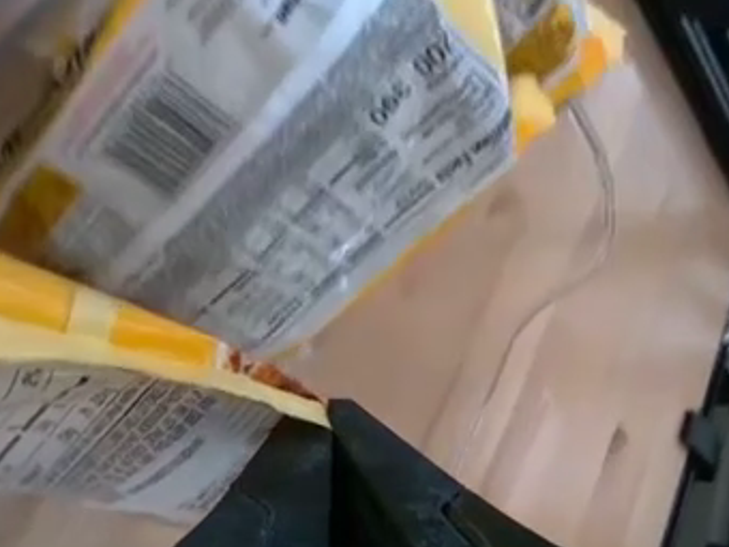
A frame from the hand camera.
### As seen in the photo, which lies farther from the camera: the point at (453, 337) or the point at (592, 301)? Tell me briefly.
Probably the point at (592, 301).

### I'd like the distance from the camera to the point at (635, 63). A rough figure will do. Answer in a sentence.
It's about 50cm away.

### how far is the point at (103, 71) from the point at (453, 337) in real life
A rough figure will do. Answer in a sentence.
They're about 23cm apart.

